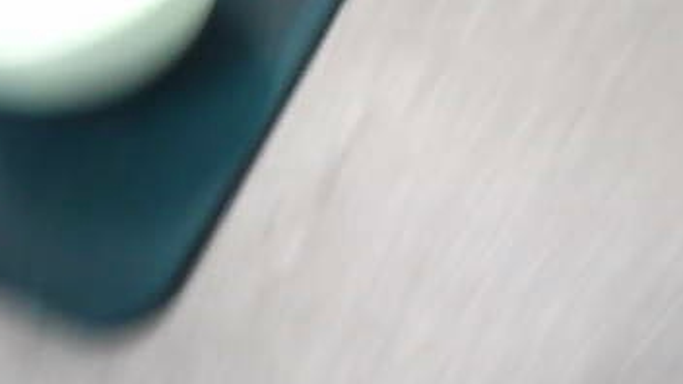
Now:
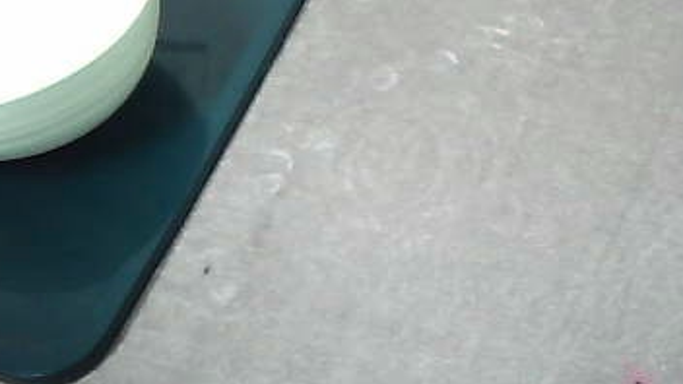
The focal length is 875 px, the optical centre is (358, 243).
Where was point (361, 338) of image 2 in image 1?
[427, 310]
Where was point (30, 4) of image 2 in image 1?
out of view
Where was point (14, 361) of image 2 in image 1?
[70, 320]
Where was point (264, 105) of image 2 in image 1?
[331, 54]
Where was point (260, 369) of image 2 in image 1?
[321, 339]
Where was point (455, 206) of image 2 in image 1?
[531, 170]
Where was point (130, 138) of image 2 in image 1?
[190, 87]
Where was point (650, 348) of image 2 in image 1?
out of view
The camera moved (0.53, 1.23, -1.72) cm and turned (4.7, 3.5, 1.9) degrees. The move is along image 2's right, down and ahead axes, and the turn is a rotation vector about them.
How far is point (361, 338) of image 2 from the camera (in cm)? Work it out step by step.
Match in image 1: (427, 310)
Lens distortion: small
Corrected for the turn = (427, 310) rotated by (-4.7, -3.5, -1.9) degrees = (377, 381)
Parallax in y = 381 − 338 = 43 px
Pixels from centre = 381 − 243 = 138 px
Depth = (focal length × move down − pixels from centre × move ahead) ÷ parallax = (875 × 1.23 − 138 × (-1.72)) ÷ 43 = (1076.25 − (-237.36)) ÷ 43 = 1313.61 ÷ 43 = 30.5 cm
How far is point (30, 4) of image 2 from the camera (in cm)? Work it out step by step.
Match in image 1: out of view, so can't triangulate
Estimated depth ≈ 38.6 cm
